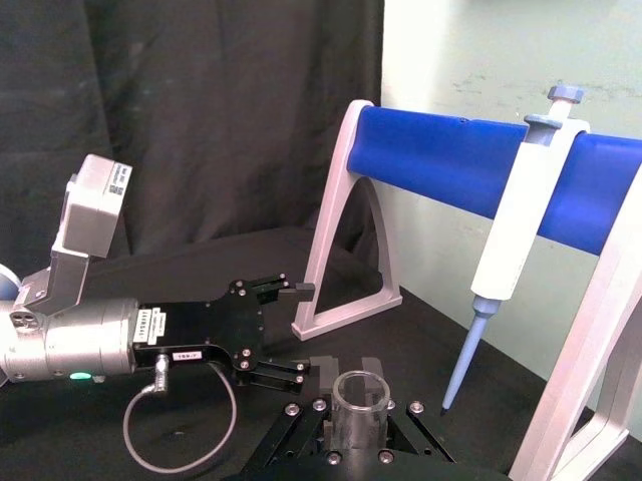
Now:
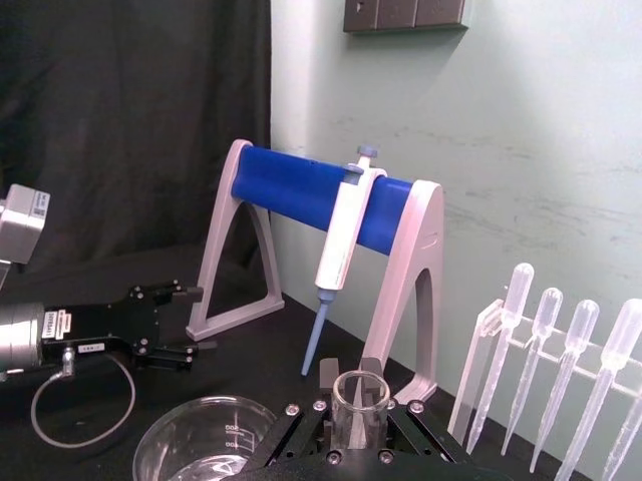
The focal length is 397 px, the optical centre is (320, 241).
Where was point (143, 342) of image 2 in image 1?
[245, 353]
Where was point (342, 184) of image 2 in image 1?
[523, 146]
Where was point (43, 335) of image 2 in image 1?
[135, 338]
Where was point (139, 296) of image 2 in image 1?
[241, 293]
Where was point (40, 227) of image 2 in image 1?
[116, 211]
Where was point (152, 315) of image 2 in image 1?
[256, 318]
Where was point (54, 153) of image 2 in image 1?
[159, 130]
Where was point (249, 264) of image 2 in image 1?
[353, 248]
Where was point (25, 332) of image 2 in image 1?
[115, 334]
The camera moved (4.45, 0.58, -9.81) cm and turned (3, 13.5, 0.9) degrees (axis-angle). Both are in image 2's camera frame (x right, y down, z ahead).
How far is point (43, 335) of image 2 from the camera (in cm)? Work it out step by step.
In image 1: (135, 338)
Lens distortion: small
With the camera's turn undone = (135, 338) rotated by (-3, -13.5, -0.9) degrees = (2, 382)
Disparity in y = 382 - 335 = 47 px
Pixels from centre = 382 - 241 = 141 px
Depth = (focal length · move down - pixels from centre · move ahead) / disparity = (397 · 0.58 - 141 · (-9.81)) / 47 = (230.26 - (-1383.21)) / 47 = 1613.47 / 47 = 34.3 cm
